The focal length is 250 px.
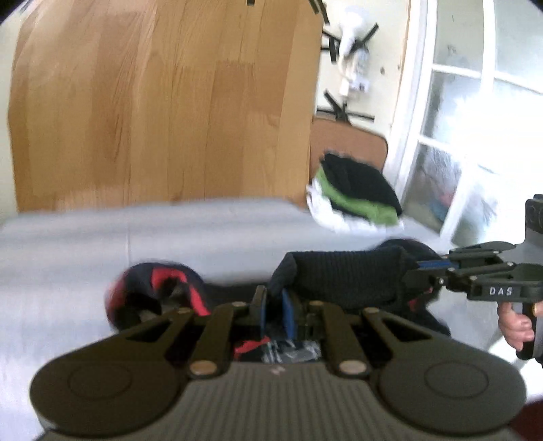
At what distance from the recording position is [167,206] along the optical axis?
0.497 meters

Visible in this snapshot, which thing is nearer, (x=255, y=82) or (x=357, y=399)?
(x=357, y=399)

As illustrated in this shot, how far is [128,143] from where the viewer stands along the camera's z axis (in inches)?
16.84

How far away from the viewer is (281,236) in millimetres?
443

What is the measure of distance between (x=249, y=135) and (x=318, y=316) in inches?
20.56

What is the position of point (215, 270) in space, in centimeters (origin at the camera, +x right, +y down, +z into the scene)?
(-8.2, 4.9, 32.6)

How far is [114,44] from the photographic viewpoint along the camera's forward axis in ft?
1.018

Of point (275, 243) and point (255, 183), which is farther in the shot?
point (255, 183)

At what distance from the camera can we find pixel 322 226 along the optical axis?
19.99 inches

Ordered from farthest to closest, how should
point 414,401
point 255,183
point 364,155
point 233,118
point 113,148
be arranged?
point 364,155, point 255,183, point 233,118, point 113,148, point 414,401

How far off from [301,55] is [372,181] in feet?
1.138

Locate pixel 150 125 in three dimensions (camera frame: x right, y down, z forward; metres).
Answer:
(-0.258, -0.218, 0.434)

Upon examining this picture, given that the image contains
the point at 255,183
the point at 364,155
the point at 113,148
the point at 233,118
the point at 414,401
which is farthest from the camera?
the point at 364,155

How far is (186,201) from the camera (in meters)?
0.536

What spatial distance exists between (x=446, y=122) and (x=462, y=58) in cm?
23.9

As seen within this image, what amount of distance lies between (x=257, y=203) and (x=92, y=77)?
475 millimetres

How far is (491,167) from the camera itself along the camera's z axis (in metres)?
0.489

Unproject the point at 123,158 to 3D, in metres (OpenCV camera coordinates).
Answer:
(-0.319, -0.154, 0.437)

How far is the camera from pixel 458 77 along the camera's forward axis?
51.7 centimetres

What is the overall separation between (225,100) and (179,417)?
555 mm

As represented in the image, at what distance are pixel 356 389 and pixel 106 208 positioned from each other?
0.580 meters

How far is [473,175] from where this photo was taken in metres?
0.541
